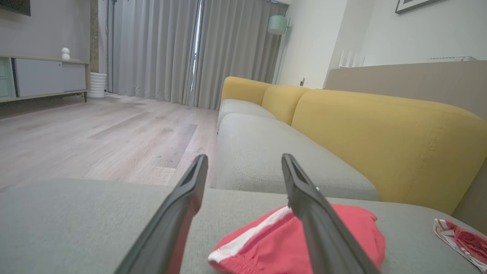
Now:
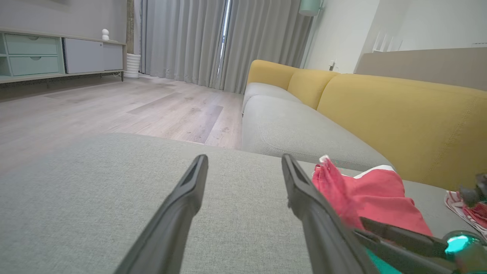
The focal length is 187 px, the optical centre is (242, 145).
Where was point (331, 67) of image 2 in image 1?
[301, 83]
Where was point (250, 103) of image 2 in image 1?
[224, 122]
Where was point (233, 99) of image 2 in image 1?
[208, 116]
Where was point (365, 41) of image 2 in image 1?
[331, 58]
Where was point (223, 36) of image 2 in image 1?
[194, 54]
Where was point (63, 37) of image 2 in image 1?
[13, 57]
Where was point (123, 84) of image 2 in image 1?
[86, 105]
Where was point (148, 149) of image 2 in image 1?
[86, 206]
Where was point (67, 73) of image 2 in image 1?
[18, 96]
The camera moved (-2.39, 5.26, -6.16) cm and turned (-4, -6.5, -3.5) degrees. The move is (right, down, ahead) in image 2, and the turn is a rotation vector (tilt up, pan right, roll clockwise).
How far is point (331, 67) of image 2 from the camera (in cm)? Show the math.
Same point in image 1: (301, 83)
Lens distortion: small
Corrected for the turn = (301, 83) rotated by (4, 6.5, 3.5) degrees = (332, 70)
Disparity in y = 70 - 67 = 3 px, too small to triangulate
Depth: about 218.0 cm
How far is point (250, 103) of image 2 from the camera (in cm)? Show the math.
Same point in image 1: (224, 122)
Lens distortion: small
Corrected for the turn = (224, 122) rotated by (4, 6.5, 3.5) degrees = (247, 108)
Disparity in y = 108 - 103 = 5 px, too small to triangulate
Depth: about 134.0 cm
